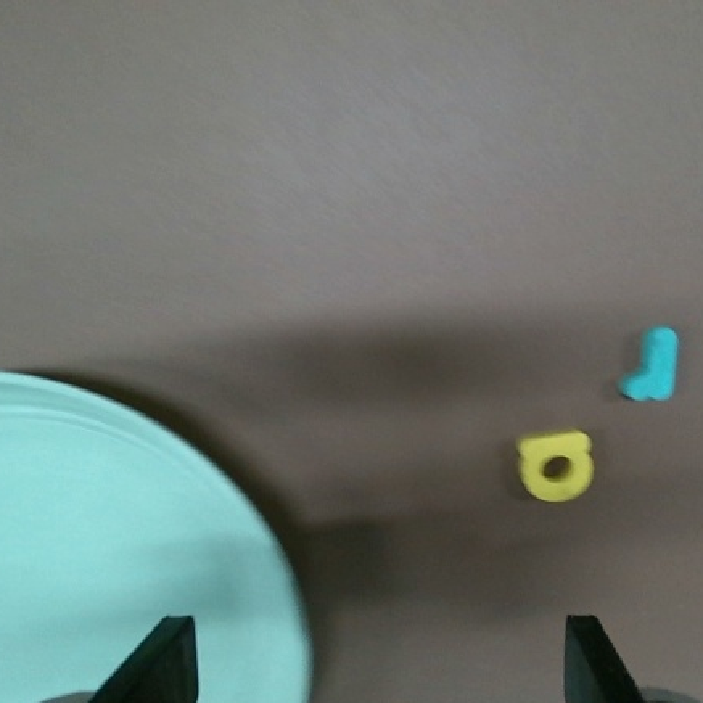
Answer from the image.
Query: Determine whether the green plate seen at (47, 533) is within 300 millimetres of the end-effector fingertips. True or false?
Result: True
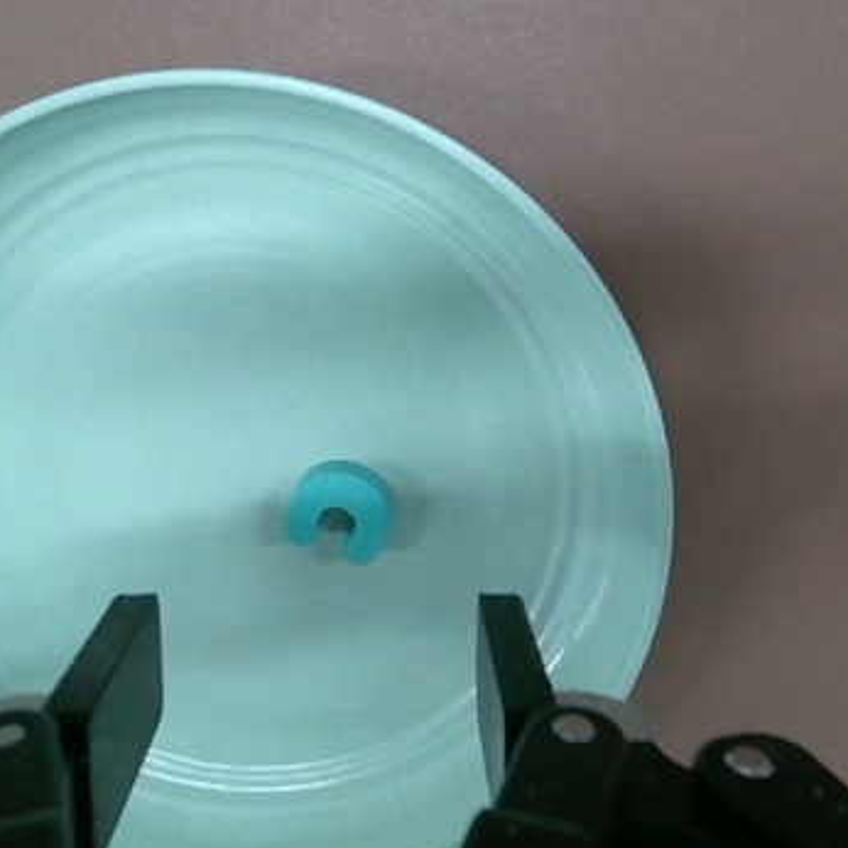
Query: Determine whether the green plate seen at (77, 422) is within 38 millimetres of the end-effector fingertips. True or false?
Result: False
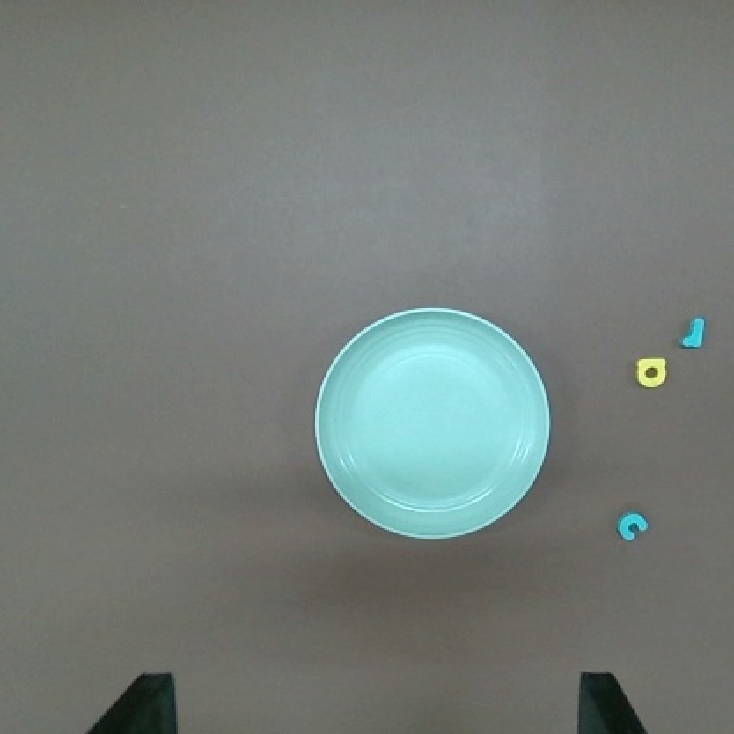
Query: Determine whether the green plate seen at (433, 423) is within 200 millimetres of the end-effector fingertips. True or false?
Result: False
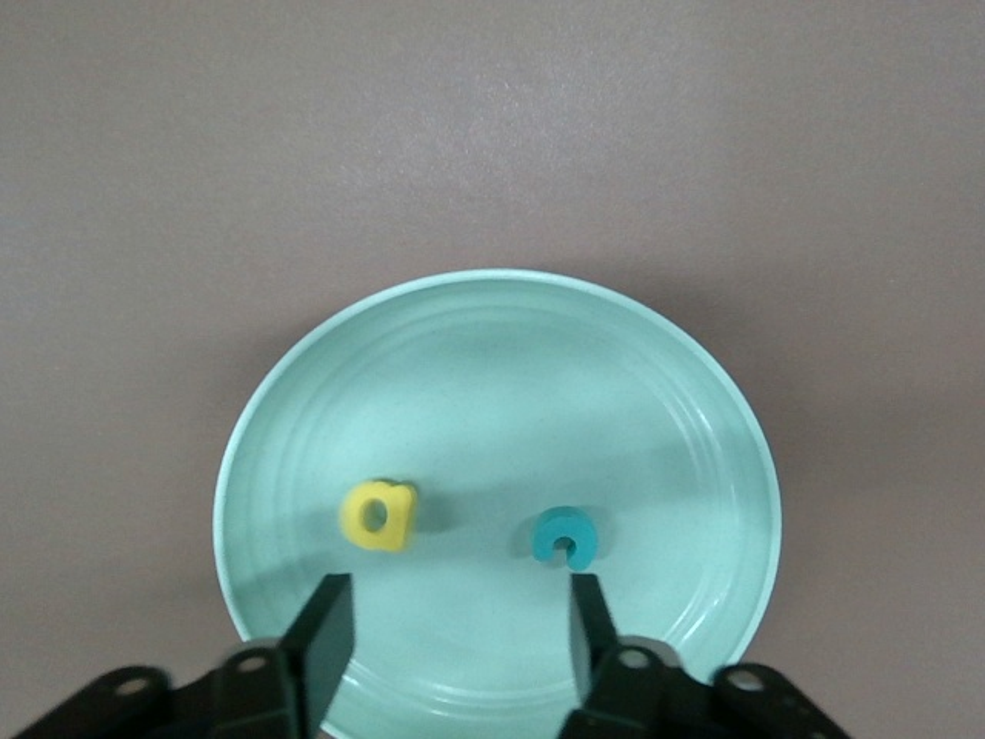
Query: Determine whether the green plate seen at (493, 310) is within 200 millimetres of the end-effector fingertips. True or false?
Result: True
